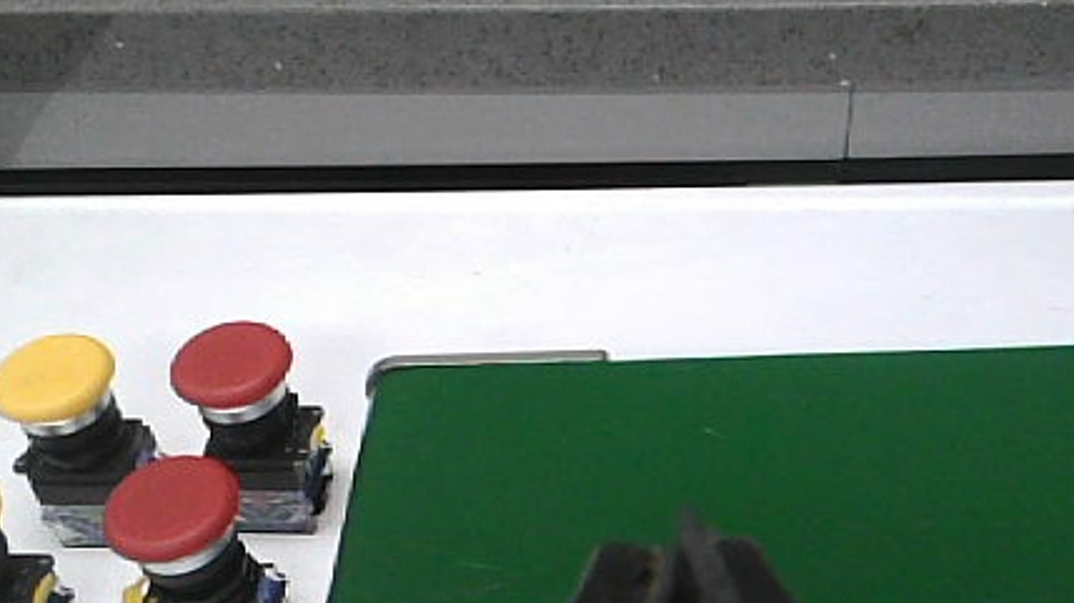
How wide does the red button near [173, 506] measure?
3.7 centimeters.

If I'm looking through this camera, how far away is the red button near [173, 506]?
35.6 centimeters.

